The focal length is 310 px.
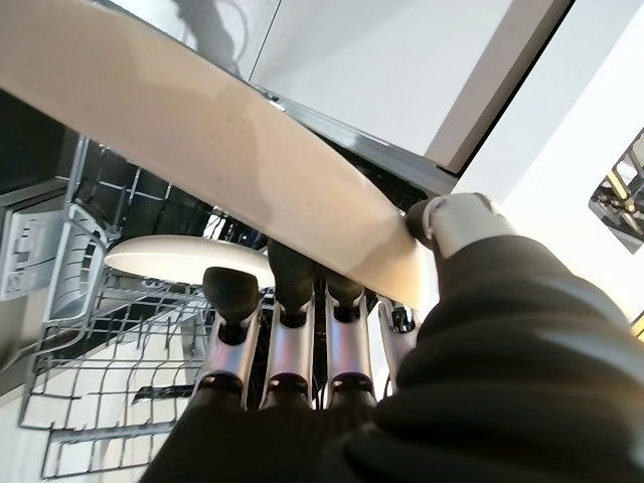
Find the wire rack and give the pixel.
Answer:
(91,401)

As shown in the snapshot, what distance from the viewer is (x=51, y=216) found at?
12.53 inches

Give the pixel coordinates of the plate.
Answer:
(211,130)
